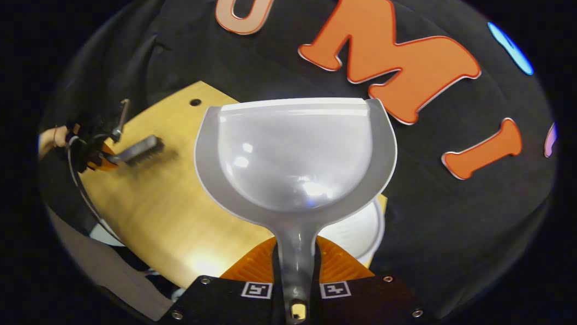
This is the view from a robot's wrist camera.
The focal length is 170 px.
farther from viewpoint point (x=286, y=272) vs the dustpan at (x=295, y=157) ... dustpan at (x=295, y=157)
